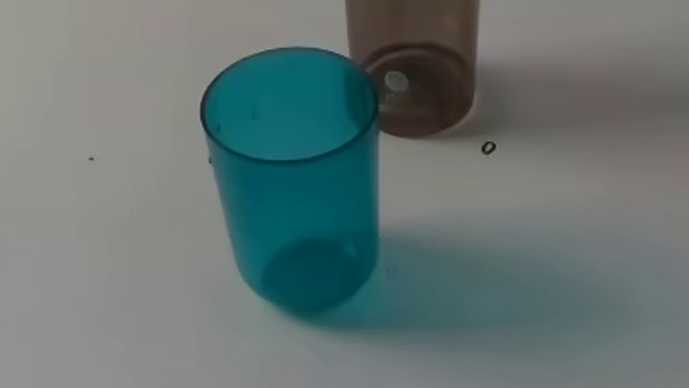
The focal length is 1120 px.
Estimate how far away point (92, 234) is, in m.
0.51
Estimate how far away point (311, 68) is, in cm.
42.5
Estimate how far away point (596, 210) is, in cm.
50.0
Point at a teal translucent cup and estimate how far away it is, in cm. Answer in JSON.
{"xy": [287, 118], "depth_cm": 44.1}
